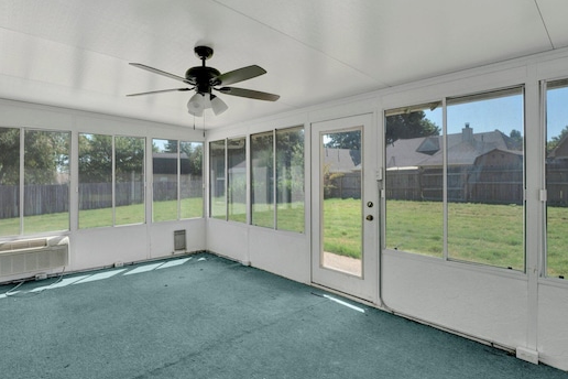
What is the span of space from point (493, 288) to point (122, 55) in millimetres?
3863

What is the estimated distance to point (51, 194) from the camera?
4.54 m

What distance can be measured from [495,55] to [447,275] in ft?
6.72

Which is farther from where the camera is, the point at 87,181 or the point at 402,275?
the point at 87,181

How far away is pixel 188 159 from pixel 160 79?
3075mm

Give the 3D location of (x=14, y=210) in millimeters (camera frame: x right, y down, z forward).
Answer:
(-3898, 310, 4256)

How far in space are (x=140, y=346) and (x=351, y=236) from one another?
8.71ft

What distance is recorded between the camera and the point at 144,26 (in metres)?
2.12

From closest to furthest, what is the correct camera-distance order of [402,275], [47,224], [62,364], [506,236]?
[62,364]
[506,236]
[402,275]
[47,224]

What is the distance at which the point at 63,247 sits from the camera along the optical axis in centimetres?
445

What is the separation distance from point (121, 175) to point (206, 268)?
2.17 meters

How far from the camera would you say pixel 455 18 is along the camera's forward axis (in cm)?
211

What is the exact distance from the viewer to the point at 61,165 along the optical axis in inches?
182

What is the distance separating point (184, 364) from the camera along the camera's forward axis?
249 centimetres

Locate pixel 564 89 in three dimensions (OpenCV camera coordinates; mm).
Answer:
(2254, -812, 2694)

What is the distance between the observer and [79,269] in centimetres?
478

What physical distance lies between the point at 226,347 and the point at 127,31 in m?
2.67

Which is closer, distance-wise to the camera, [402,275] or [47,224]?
[402,275]

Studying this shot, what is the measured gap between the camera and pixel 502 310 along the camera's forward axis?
2.94m

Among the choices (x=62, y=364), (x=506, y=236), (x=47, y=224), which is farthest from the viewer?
(x=47, y=224)

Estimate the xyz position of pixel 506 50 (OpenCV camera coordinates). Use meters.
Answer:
(1.79, -1.13, 2.65)

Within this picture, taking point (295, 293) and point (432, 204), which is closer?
point (432, 204)

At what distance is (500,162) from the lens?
2996 millimetres
